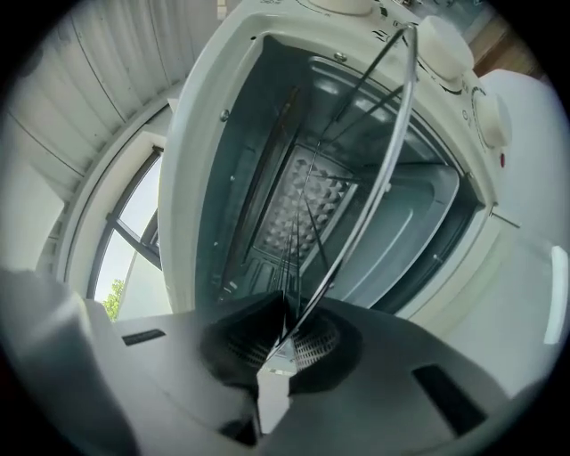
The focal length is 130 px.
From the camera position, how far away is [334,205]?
306 mm

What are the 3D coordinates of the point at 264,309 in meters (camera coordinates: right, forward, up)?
(-0.013, 0.079, -0.055)

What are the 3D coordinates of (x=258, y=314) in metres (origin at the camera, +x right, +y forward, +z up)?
(-0.016, 0.074, -0.055)

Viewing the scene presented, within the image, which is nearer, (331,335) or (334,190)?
(331,335)

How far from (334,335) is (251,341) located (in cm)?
5.2

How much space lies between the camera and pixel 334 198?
0.303 metres

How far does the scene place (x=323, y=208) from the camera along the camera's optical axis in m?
0.315

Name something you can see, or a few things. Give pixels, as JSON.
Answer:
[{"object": "toaster oven", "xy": [206, 161]}, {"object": "wire rack", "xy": [394, 147]}, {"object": "baking tray", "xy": [405, 245]}]

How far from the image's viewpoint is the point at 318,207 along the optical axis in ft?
1.039

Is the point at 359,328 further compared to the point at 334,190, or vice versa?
the point at 334,190

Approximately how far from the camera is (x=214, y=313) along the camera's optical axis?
0.061 meters

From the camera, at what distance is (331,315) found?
0.207ft

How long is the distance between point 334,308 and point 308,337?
0.034 metres

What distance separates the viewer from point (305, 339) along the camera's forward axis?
0.081 metres

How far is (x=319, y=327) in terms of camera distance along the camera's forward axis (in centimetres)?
6.8

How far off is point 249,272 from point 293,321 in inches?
9.58

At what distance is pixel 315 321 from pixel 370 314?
0.106 feet
